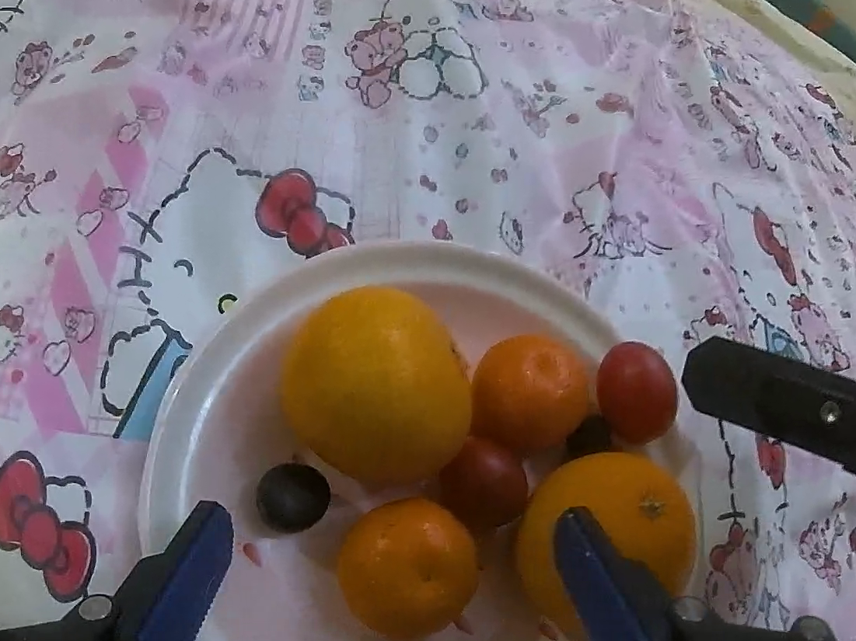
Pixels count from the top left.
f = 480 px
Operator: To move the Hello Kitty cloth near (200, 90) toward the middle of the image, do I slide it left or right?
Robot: Right
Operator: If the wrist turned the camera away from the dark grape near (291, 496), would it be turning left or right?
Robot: Right
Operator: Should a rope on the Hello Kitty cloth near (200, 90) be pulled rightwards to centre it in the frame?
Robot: Yes
